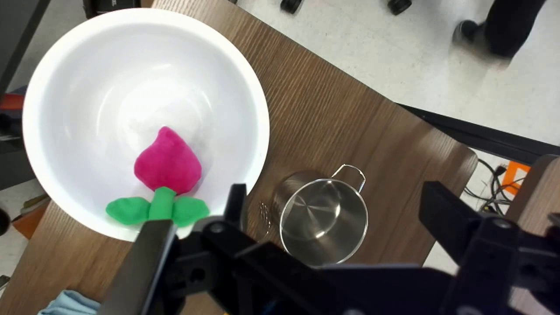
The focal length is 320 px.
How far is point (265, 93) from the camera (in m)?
0.379
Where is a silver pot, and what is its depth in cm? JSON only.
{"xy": [320, 208], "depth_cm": 40.0}
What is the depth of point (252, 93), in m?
0.304
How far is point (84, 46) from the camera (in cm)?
27.8
